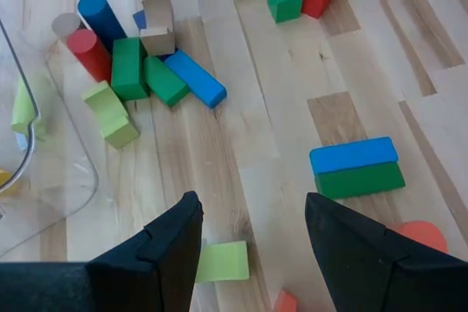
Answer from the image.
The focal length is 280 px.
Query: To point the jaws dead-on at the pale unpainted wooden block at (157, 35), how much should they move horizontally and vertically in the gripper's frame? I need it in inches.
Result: 3 inches to the left, 3 inches up
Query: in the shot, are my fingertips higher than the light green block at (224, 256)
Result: Yes
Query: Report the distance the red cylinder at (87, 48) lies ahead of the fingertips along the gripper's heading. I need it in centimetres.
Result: Approximately 19 centimetres
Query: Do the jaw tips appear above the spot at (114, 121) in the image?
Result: No
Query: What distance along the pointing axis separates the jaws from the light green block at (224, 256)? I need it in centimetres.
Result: Approximately 10 centimetres
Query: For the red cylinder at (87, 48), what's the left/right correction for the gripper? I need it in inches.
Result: 6 inches to the left
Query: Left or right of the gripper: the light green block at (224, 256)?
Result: Left
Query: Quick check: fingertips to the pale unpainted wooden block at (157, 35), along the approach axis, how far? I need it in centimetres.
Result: Approximately 22 centimetres
